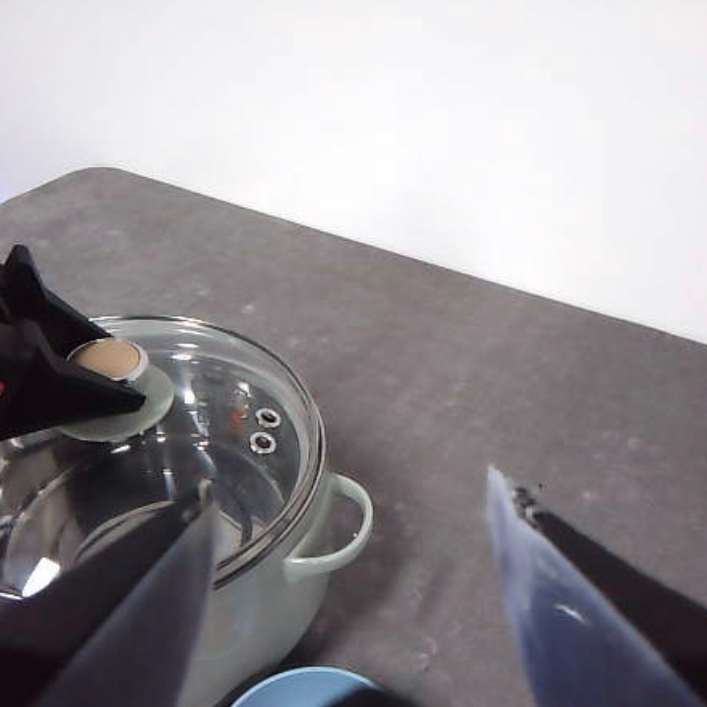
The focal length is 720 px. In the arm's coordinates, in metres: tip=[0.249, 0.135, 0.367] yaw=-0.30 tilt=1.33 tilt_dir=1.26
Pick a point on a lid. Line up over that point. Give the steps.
Lid: pixel (177, 437)
Going straight down, the gripper lands: below the image
Error right in the image ≈ -0.113 m
Error up in the image ≈ 0.306 m
Image right, in the arm's axes = (cos(yaw), sin(yaw)) = (cos(-0.30), sin(-0.30)) = (0.955, -0.296)
Image up, in the arm's axes = (-sin(yaw), cos(yaw)) = (0.296, 0.955)
Move = error right · image right + error up · image up = -0.113 · (0.955, -0.296) + 0.306 · (0.296, 0.955) = (-0.017, 0.326) m
Goal = tip + move = (0.249, 0.135) + (-0.017, 0.326) = (0.232, 0.461) m
Length of the move = √((-0.017)² + 0.326²) = 0.326 m
Lined up before moving (within 0.02 m)? 0.326 ≥ 0.02, so no
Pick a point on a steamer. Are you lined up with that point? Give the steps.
Steamer: pixel (290, 596)
Going straight down, the gripper lands: below the image
Error right in the image ≈ -0.020 m
Error up in the image ≈ 0.172 m
Image right, in the arm's axes = (cos(yaw), sin(yaw)) = (cos(-0.30), sin(-0.30)) = (0.955, -0.296)
Image up, in the arm's axes = (-sin(yaw), cos(yaw)) = (0.296, 0.955)
Move = error right · image right + error up · image up = -0.020 · (0.955, -0.296) + 0.172 · (0.296, 0.955) = (0.032, 0.170) m
Goal = tip + move = (0.249, 0.135) + (0.032, 0.170) = (0.281, 0.305) m
Length of the move = √(0.032² + 0.170²) = 0.173 m
Lined up (within 0.02 m)? 0.173 ≥ 0.02, so no
